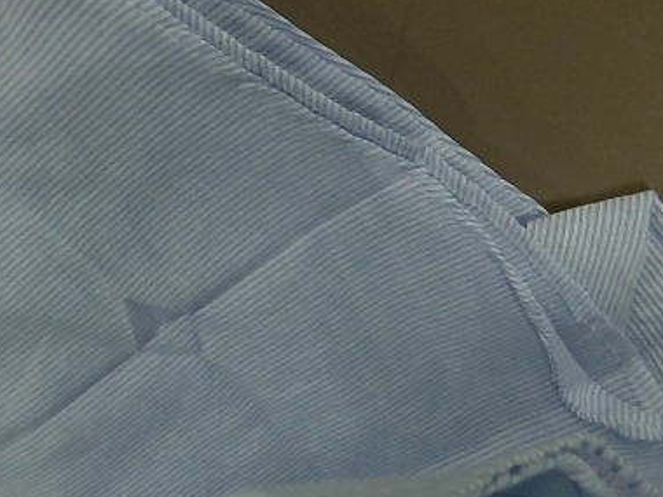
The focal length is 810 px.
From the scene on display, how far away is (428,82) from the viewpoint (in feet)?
0.888

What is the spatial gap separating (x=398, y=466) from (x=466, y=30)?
0.585ft

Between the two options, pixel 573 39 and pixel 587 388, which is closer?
pixel 573 39

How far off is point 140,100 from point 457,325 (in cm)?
14.2

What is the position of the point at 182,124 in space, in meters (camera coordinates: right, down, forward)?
(-0.049, -0.040, 0.259)

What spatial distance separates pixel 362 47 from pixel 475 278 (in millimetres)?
92

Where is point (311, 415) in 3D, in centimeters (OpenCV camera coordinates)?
(-0.8, 6.7, 32.7)

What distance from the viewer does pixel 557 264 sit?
0.290 m

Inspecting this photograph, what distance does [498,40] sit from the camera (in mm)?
264

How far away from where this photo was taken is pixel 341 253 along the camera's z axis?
0.953 ft

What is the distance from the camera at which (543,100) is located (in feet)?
0.896

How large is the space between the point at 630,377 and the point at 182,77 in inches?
7.83

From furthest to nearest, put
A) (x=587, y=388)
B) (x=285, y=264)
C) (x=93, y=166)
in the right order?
(x=587, y=388) > (x=285, y=264) > (x=93, y=166)

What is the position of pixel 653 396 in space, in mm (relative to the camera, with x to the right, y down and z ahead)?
(120, 55, 316)

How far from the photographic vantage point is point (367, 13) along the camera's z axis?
0.261 m

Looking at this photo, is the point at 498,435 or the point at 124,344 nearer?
the point at 124,344

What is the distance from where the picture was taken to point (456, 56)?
26.7cm

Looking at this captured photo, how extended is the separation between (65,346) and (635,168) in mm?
218

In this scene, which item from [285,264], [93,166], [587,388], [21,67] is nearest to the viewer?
[21,67]

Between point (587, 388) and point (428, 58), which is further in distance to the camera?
point (587, 388)

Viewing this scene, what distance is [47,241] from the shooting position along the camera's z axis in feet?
0.941

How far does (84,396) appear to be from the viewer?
12.56 inches

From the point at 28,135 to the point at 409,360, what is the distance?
0.162 metres
